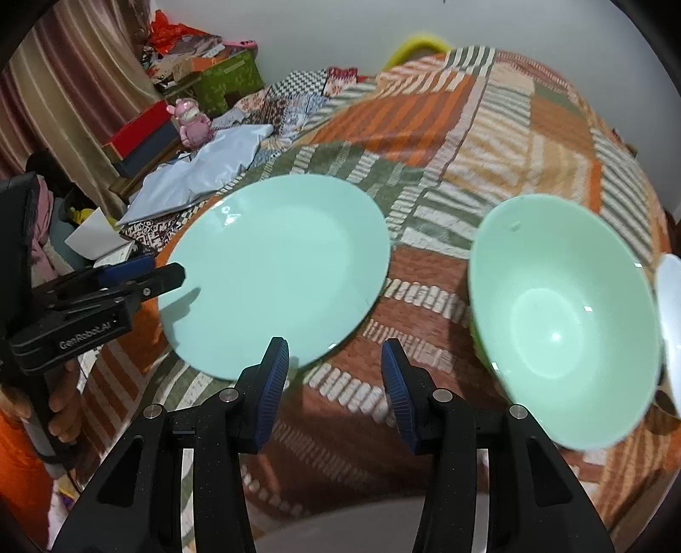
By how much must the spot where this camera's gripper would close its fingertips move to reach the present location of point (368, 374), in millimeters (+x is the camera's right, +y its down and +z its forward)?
(18, 12, 3)

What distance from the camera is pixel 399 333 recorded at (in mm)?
142

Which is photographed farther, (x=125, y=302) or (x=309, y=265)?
(x=309, y=265)

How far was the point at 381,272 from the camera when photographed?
0.156 m

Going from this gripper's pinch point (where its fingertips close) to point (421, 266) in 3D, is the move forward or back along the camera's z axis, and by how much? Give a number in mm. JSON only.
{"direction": "forward", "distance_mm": 37}

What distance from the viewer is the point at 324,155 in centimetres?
26.3

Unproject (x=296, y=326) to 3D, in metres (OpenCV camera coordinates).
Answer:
(-0.023, 0.027, 0.160)

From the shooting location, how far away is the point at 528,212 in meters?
0.121

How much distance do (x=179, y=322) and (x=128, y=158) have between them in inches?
35.76

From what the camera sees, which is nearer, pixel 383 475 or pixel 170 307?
pixel 383 475

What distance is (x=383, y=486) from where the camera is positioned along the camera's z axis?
0.311 ft

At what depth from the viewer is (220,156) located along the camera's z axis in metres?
0.577

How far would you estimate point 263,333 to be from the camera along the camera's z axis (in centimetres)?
16.3

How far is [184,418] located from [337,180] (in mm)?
202

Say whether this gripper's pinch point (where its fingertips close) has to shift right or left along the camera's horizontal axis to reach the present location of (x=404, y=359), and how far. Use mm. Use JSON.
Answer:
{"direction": "right", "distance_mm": 27}

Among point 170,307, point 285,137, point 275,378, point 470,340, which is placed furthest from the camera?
point 285,137

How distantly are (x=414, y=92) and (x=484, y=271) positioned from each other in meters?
0.345

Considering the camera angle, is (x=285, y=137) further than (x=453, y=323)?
Yes

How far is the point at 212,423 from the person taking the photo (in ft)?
0.202

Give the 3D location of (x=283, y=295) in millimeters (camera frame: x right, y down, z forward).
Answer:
(-34, 9, 177)

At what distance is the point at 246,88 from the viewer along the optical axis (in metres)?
1.158

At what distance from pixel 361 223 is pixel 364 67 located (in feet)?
4.727

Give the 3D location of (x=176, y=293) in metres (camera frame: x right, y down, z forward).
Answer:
(-0.126, 0.009, 0.186)

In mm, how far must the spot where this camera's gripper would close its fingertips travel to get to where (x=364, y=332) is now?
28

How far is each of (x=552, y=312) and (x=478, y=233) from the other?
84mm

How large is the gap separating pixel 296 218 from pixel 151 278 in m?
0.126

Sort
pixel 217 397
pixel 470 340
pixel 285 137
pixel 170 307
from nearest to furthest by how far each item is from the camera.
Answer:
pixel 217 397
pixel 470 340
pixel 170 307
pixel 285 137
